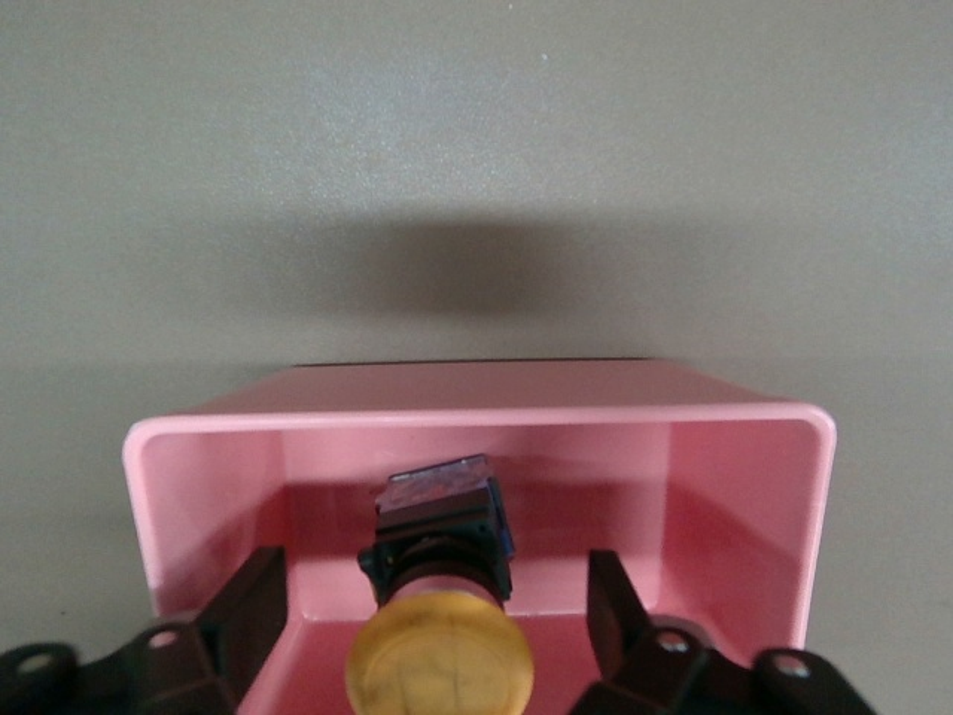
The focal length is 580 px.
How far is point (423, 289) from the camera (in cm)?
18.1
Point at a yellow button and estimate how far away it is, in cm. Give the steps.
Pixel: (438, 651)
Edges: (350, 653), (529, 653)
Size in pixels = 529 - 350 = 179 px
True size: about 3.6 cm
Distance from the camera = focal length * true size / size in pixels = 580 * 3.6 / 179 = 11.7 cm
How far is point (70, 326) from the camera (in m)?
0.179
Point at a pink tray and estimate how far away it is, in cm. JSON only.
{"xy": [673, 468], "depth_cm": 19.2}
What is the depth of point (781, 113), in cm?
17.3
